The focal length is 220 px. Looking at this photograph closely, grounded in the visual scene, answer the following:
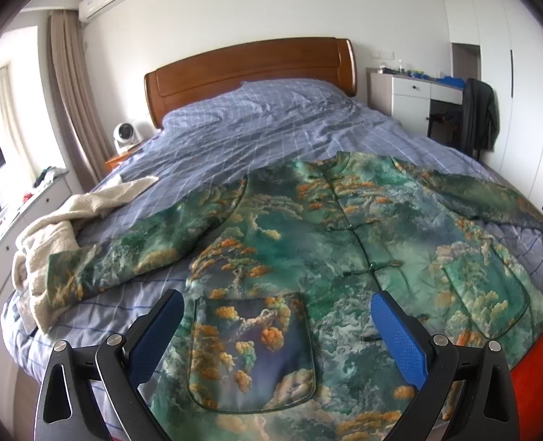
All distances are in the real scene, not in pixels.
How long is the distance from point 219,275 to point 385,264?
0.22 meters

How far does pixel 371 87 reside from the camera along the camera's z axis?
1.64 meters

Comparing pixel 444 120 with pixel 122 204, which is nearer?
pixel 122 204

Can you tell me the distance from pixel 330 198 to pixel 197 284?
0.29 m

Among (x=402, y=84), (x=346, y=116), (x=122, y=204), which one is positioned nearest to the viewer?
(x=122, y=204)

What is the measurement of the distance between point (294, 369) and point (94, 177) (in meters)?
2.30

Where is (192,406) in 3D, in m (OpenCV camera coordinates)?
(-0.079, 0.182, 0.154)

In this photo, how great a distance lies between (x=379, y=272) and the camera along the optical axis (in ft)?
0.86

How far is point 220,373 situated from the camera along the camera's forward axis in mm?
187

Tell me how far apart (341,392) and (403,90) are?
191.4cm

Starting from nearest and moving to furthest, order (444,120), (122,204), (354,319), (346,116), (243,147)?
(354,319) < (122,204) < (243,147) < (346,116) < (444,120)

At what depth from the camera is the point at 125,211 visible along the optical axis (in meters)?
0.52

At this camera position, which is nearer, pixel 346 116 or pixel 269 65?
pixel 346 116

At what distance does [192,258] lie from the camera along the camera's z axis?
342mm

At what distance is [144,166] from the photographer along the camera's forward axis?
31.61 inches

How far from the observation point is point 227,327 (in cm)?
23.1

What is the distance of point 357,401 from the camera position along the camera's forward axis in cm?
14.5

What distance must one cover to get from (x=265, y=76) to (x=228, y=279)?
1749 millimetres

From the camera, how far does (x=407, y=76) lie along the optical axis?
1.40 m

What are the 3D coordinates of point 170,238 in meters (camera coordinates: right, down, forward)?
(-0.173, 0.030, 0.356)

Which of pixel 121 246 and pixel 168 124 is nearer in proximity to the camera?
pixel 121 246

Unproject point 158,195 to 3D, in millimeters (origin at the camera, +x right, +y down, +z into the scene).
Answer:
(-304, -68, 549)

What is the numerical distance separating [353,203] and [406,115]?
163.1cm
